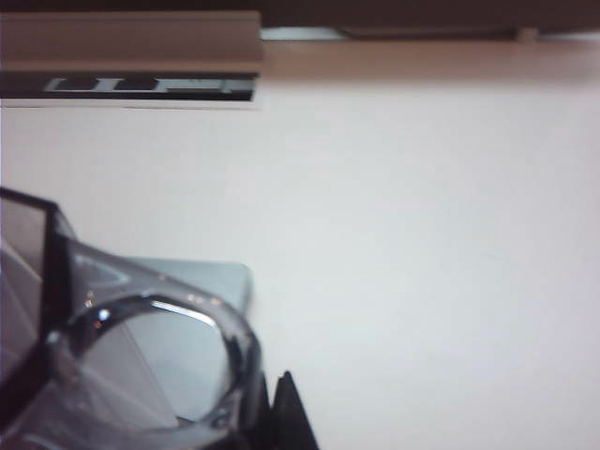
Farther one, the point at (172, 201) or the point at (380, 276)? -> point at (172, 201)
Farther one, the point at (560, 378) or the point at (521, 261)? -> point at (521, 261)
Farther one, the point at (83, 238) or the point at (457, 391)? -> point at (83, 238)
Report the point-to-point distance between the point at (172, 201) and the point at (83, 238). In centimeters, please. Just the number. -> 7.2
Give me the depth of the point at (416, 92). In centimeters, please. Just the number. -> 45.9
Distance from the point at (457, 391) to the point at (521, 261) (centimeters)? Just the number. -> 11.3
